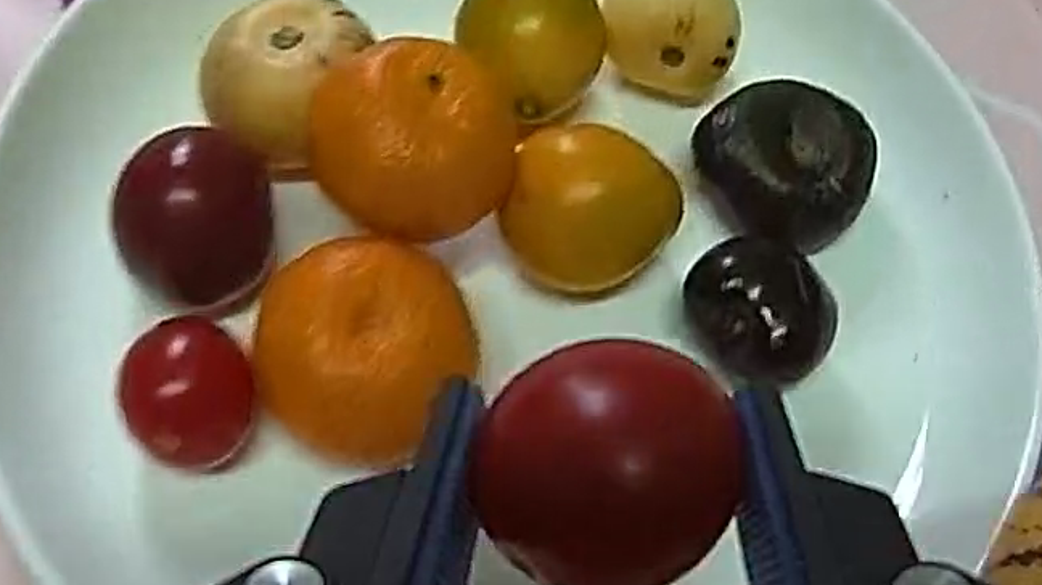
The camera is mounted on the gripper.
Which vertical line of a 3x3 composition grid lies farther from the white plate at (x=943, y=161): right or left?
Left
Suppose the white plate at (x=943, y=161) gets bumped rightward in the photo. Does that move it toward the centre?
No
